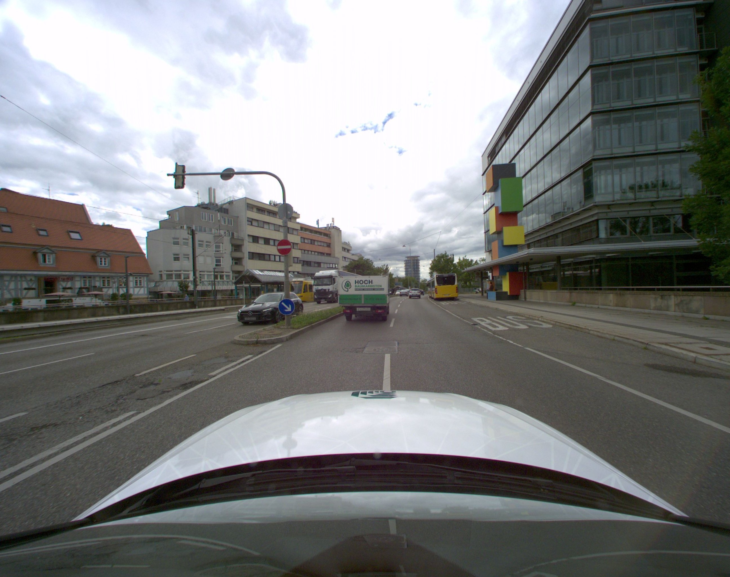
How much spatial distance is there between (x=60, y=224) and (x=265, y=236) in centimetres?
3368

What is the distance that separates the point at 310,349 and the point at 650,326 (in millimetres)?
9794

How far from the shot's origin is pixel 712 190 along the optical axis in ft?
35.1

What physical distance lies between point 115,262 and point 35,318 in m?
26.6

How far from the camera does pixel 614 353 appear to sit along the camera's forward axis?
598 cm

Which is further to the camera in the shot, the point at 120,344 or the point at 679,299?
the point at 679,299

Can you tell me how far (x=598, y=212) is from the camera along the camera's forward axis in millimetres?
19812

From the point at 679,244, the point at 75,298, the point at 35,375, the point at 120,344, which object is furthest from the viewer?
the point at 75,298

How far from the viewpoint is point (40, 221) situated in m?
33.2

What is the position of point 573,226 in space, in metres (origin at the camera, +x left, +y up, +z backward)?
(-16.75, 4.91, -22.46)

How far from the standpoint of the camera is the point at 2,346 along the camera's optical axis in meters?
9.22

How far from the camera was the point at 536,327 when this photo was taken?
984cm

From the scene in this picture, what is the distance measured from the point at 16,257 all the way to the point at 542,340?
47148mm

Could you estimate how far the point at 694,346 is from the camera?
18.4ft

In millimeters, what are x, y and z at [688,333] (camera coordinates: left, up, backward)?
(-7831, -1122, -6712)

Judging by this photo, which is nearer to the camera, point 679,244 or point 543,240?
point 679,244

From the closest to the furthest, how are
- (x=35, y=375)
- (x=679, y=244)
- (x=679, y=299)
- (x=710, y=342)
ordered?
(x=35, y=375) → (x=710, y=342) → (x=679, y=299) → (x=679, y=244)

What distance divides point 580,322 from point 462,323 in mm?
4096

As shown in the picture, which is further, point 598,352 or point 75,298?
point 75,298

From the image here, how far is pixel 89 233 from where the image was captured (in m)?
36.4

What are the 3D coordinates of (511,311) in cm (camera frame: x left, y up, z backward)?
(-766, -131, -1475)

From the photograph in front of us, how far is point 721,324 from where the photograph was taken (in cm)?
781

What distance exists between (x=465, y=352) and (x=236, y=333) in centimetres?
787
